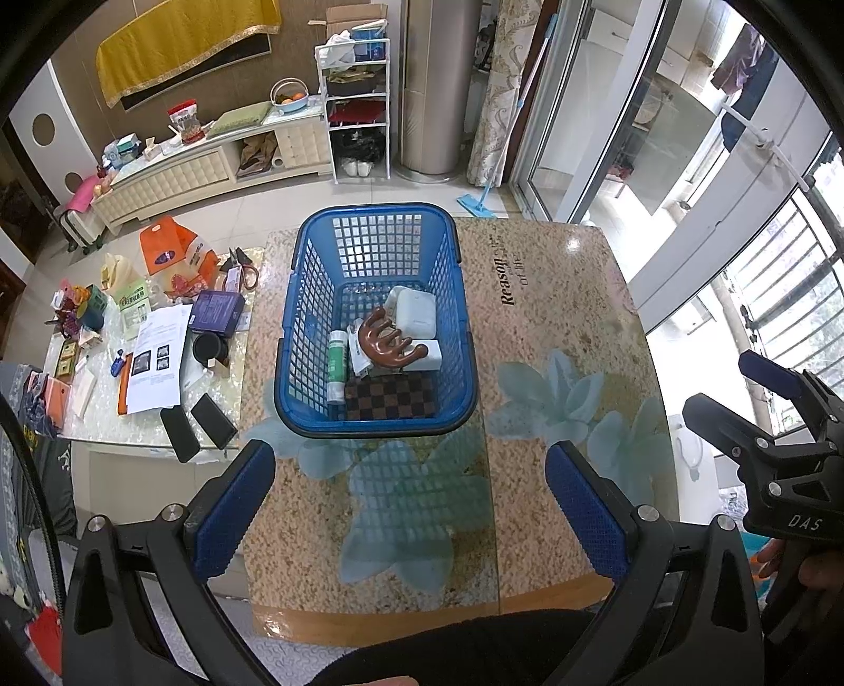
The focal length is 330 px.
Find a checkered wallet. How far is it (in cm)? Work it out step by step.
Pixel: (393, 396)
Edge pixels: (345, 398), (434, 394)
Span in the image = sqrt((434 - 345)^2 + (398 - 394)^2) = 89 px
True span: about 10.4 cm
Distance from the camera = focal length * true span / span in the image = 330 * 10.4 / 89 = 38.6 cm
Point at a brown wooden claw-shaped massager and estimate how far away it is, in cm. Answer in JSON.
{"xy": [387, 340], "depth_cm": 37.7}
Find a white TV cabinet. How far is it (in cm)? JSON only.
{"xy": [210, 169], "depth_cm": 132.6}
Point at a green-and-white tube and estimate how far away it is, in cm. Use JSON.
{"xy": [336, 366], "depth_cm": 38.6}
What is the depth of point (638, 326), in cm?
46.0
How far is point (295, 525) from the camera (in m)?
0.332
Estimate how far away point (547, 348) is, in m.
0.436
